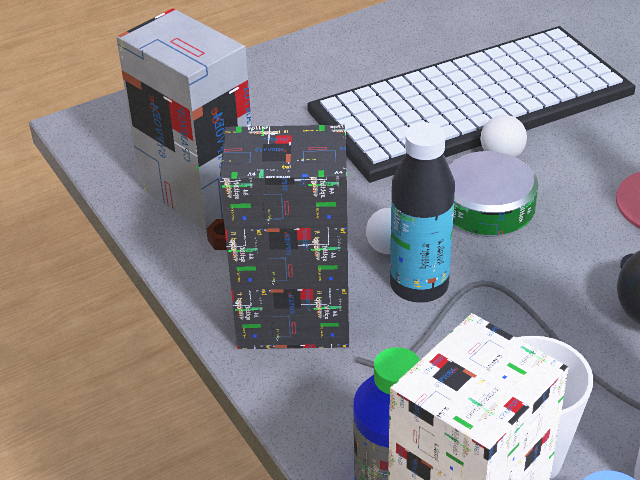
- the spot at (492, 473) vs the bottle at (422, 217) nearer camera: the spot at (492, 473)
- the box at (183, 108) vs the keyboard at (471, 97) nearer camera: the box
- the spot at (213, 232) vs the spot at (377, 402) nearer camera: the spot at (377, 402)
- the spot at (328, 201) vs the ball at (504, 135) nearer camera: the spot at (328, 201)
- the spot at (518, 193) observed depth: 1021 mm
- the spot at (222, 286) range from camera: 994 mm
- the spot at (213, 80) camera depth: 963 mm
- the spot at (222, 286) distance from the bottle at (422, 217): 189 mm
